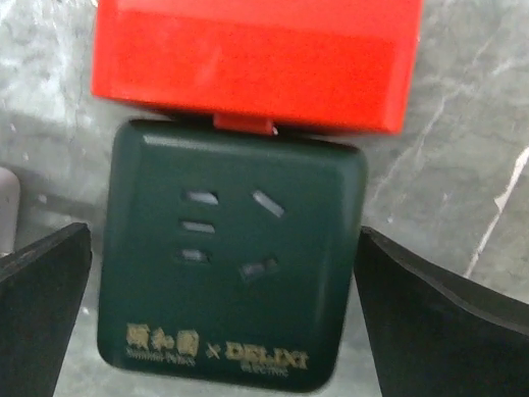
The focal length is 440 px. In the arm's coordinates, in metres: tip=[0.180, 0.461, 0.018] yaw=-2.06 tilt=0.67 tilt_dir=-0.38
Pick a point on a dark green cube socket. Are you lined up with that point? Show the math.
Dark green cube socket: at (232, 225)
Spot straight below the gripper: (219, 230)
Error right in the picture ≈ 0.010 m
Error up in the picture ≈ 0.020 m
Picture right, in the arm's axes = (cos(yaw), sin(yaw)) = (cos(-2.06), sin(-2.06)) = (-0.470, -0.883)
Picture up, in the arm's axes = (-sin(yaw), cos(yaw)) = (0.883, -0.470)
Move = error right × picture right + error up × picture up = 0.010 × (-0.470, -0.883) + 0.020 × (0.883, -0.470) = (0.013, -0.018) m
New position = tip + move = (0.180, 0.461) + (0.013, -0.018) = (0.193, 0.443) m
Distance to move = √(0.013² + (-0.018)²) = 0.022 m
Lined up (within 0.02 m)? 0.022 ≥ 0.02, so no
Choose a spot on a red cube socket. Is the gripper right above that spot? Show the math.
Red cube socket: at (259, 23)
Spot straight below the gripper: (219, 230)
Error right in the picture ≈ 0.016 m
Error up in the picture ≈ 0.059 m
Picture right, in the arm's axes = (cos(yaw), sin(yaw)) = (cos(-2.06), sin(-2.06)) = (-0.470, -0.883)
Picture up, in the arm's axes = (-sin(yaw), cos(yaw)) = (0.883, -0.470)
Move = error right × picture right + error up × picture up = 0.016 × (-0.470, -0.883) + 0.059 × (0.883, -0.470) = (0.045, -0.042) m
New position = tip + move = (0.180, 0.461) + (0.045, -0.042) = (0.225, 0.419) m
Distance to move = √(0.045² + (-0.042)²) = 0.062 m
Lined up (within 0.02 m)? 0.062 ≥ 0.02, so no
